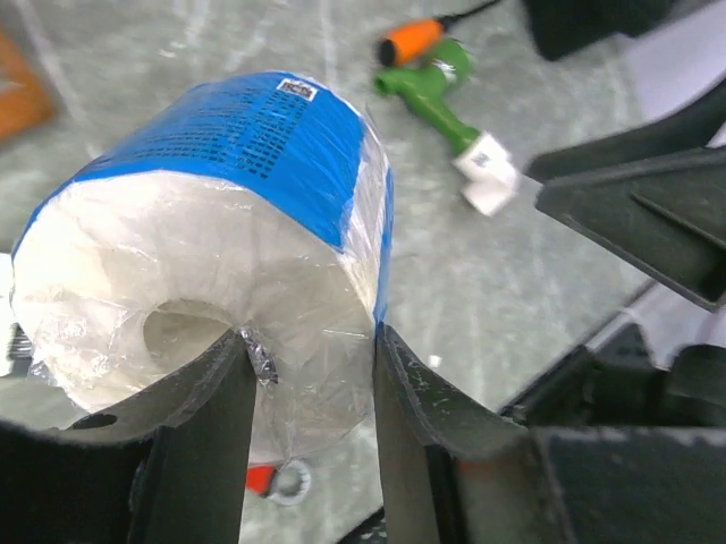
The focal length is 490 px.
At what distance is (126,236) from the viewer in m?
0.113

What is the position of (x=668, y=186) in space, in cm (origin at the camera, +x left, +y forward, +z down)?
(-12.4, 20.4, -3.5)

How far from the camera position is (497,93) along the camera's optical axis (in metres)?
0.484

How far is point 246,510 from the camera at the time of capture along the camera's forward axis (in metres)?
0.322

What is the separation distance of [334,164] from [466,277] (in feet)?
1.056

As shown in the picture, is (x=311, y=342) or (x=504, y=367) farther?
(x=504, y=367)

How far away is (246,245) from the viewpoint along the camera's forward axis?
0.115m

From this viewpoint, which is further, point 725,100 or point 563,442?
point 725,100

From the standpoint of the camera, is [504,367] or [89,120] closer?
[89,120]

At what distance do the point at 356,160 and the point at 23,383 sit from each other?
241mm

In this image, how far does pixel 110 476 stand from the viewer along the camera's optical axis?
0.048 m

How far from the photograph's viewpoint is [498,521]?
47 millimetres

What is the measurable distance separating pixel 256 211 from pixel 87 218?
40 mm

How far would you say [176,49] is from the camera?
0.326 m

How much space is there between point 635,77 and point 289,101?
0.614 m

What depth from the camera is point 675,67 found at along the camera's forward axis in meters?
0.592

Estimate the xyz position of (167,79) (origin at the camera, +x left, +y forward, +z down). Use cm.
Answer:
(13.1, 32.1, -12.9)

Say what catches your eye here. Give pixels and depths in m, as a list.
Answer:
- outer wrap (234, 194): 0.110 m
